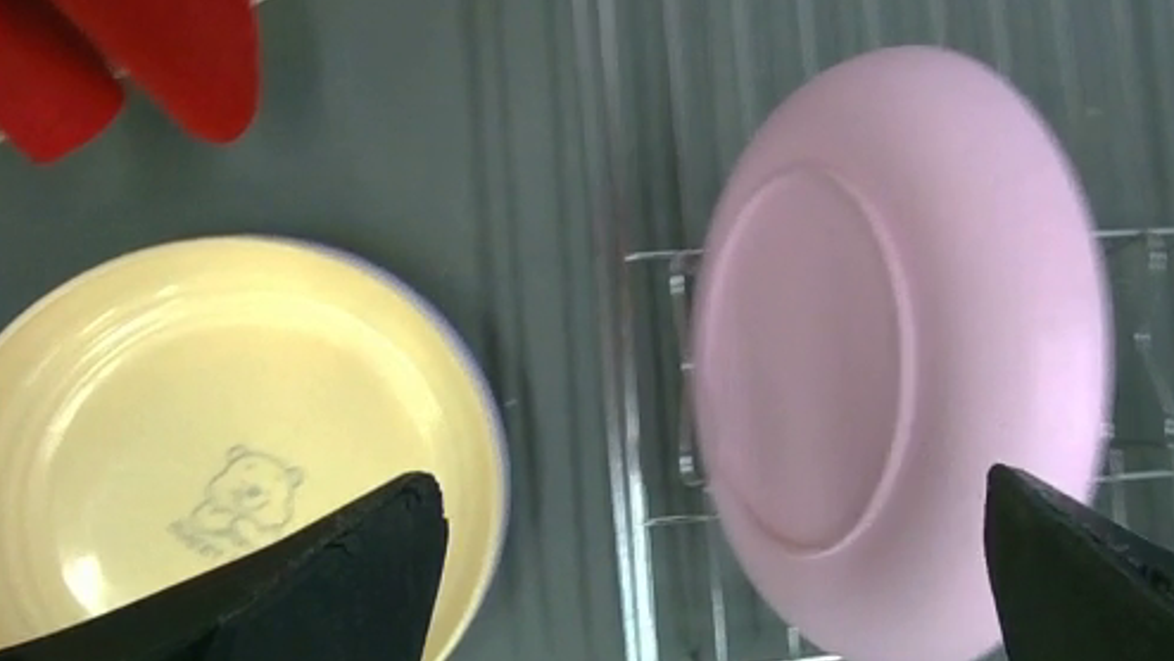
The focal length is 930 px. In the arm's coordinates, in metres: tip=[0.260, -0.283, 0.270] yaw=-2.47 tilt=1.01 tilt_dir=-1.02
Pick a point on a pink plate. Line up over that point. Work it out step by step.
Pink plate: at (899, 317)
Going straight down, the gripper lands at: (605, 490)
Gap right in the picture ≈ 0.065 m
Gap up in the picture ≈ 0.045 m
Picture right, in the arm's axes = (cos(yaw), sin(yaw)) = (cos(-2.47), sin(-2.47)) = (-0.783, -0.622)
Picture up, in the arm's axes = (-sin(yaw), cos(yaw)) = (0.622, -0.783)
Move = gap right * picture right + gap up * picture up = 0.065 * (-0.783, -0.622) + 0.045 * (0.622, -0.783) = (-0.023, -0.076) m
Target = tip + move = (0.260, -0.283) + (-0.023, -0.076) = (0.237, -0.359) m
Length of the move = sqrt((-0.023)^2 + (-0.076)^2) = 0.079 m
Already lined up (within 0.02 m)? 0.079 >= 0.02, so no
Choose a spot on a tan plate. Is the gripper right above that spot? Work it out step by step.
Tan plate: at (207, 393)
Going straight down, the gripper lands at: (605, 490)
Gap right in the picture ≈ -0.158 m
Gap up in the picture ≈ 0.039 m
Picture right, in the arm's axes = (cos(yaw), sin(yaw)) = (cos(-2.47), sin(-2.47)) = (-0.783, -0.622)
Picture up, in the arm's axes = (-sin(yaw), cos(yaw)) = (0.622, -0.783)
Move = gap right * picture right + gap up * picture up = -0.158 * (-0.783, -0.622) + 0.039 * (0.622, -0.783) = (0.148, 0.068) m
Target = tip + move = (0.260, -0.283) + (0.148, 0.068) = (0.408, -0.215) m
Length of the move = sqrt(0.148^2 + 0.068^2) = 0.163 m
Lined up (within 0.02 m)? 0.163 >= 0.02, so no
